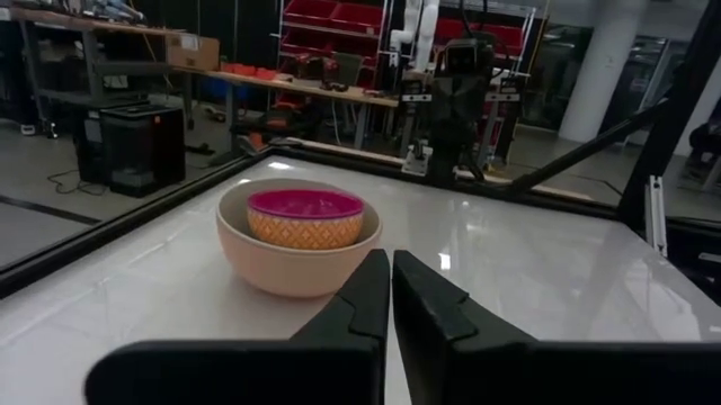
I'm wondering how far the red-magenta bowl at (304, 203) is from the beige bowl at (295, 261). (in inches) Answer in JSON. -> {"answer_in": 4.1}
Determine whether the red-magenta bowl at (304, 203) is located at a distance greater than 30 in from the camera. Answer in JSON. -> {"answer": false}
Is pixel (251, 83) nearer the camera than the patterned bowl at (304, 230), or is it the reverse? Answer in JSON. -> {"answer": "patterned bowl at (304, 230)"}
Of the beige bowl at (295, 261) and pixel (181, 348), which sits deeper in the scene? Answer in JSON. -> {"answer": "beige bowl at (295, 261)"}
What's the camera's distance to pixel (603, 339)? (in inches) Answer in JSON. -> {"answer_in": 14.7}
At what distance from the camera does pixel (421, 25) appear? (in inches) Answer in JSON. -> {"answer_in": 97.0}
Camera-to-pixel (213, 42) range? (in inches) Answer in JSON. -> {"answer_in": 109.1}
